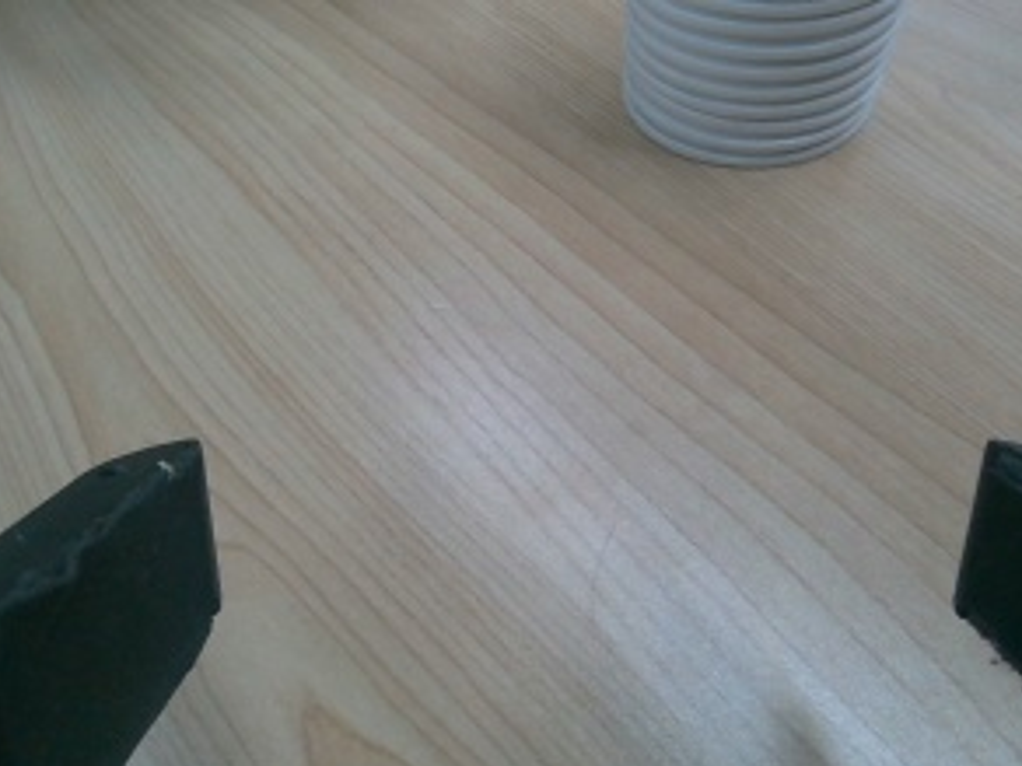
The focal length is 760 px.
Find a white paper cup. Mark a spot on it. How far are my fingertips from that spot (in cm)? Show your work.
Where the fingertips would meet: pixel (576, 463), depth: about 11.2 cm
White paper cup: pixel (750, 78), depth: about 18.5 cm
Forward = object depth - fingertip depth = 18.5 - 11.2 = 7.3 cm
Right of the fingertips: about 4.8 cm
Down from the fingertips: about -9.0 cm
Total distance = sqrt(forward^2 + right^2 + down^2) = sqrt(7.3^2 + 4.8^2 + (-9.0)^2) = 12.5 cm
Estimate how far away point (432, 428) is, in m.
0.169
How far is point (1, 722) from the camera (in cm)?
5.6
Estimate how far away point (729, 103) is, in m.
0.191
